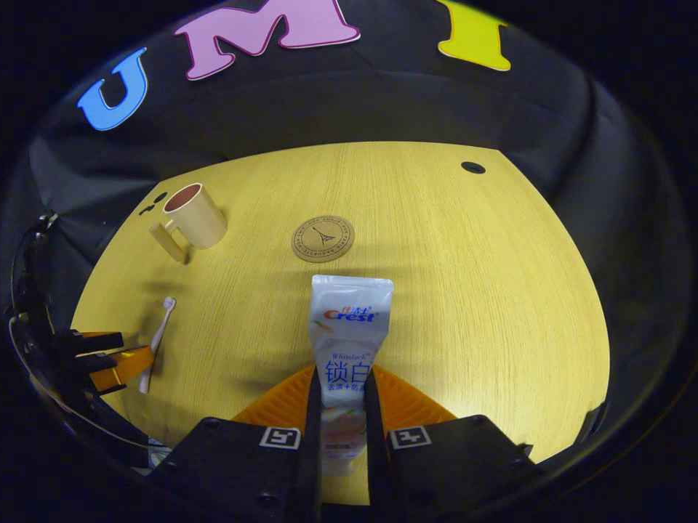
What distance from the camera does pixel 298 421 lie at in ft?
0.25

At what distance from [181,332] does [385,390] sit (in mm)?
284

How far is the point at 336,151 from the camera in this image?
1.629ft

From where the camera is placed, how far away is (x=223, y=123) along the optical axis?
414 millimetres

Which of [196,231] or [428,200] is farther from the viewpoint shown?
[428,200]

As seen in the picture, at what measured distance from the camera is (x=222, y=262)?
31.5 cm

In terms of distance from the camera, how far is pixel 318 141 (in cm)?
51.1

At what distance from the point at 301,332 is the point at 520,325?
25.6 centimetres

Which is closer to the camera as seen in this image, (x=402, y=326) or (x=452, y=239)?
(x=402, y=326)

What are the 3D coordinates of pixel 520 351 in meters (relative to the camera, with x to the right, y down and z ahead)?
(0.194, 0.112, 0.192)

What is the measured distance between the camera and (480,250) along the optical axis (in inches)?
11.17

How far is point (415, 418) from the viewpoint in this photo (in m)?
0.08

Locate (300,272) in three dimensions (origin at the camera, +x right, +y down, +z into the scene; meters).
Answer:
(-0.061, 0.015, 0.290)

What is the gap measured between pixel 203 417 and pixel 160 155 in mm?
753

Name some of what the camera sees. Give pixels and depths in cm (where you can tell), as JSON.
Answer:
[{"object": "white toothpaste tube", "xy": [349, 341]}, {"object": "coaster", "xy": [323, 238], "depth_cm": 31.9}, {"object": "cup", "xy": [191, 218], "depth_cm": 28.7}]

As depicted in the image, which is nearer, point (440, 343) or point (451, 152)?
point (440, 343)

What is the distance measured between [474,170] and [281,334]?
1.612 feet

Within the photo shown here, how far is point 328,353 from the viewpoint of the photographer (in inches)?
4.57
